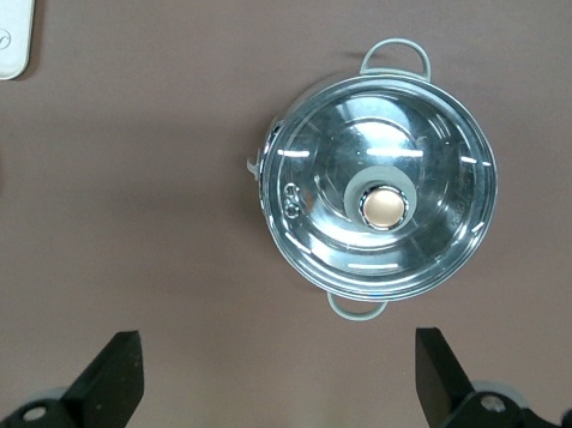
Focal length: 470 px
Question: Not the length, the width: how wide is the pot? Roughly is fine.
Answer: About 240 mm.

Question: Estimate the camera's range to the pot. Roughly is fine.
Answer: About 424 mm.

